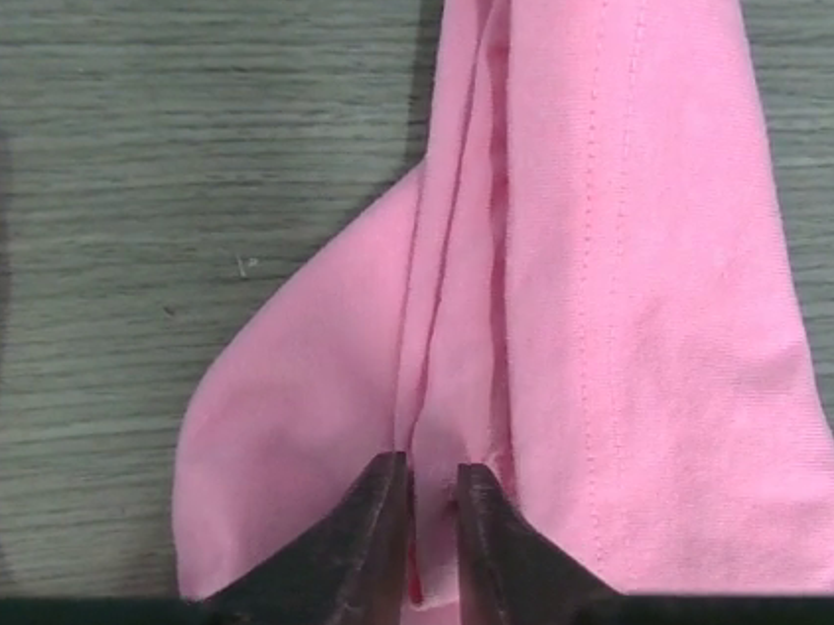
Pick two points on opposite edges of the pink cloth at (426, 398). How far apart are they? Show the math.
Physical size ≈ 12.2 cm
Opposite edges: (177, 460), (794, 309)
Size in pixels = sqrt((794 - 177)^2 + (460 - 309)^2) = 635 px
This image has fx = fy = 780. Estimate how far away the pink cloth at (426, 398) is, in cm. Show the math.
Distance = focal length * physical size / size in pixels = 780 * 12.2 / 635 = 15.0 cm
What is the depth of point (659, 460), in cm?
15.2
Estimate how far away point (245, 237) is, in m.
0.14
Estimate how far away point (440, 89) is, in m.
0.13
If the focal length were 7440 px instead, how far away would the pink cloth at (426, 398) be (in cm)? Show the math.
Distance = focal length * physical size / size in pixels = 7440 * 12.2 / 635 = 142.9 cm
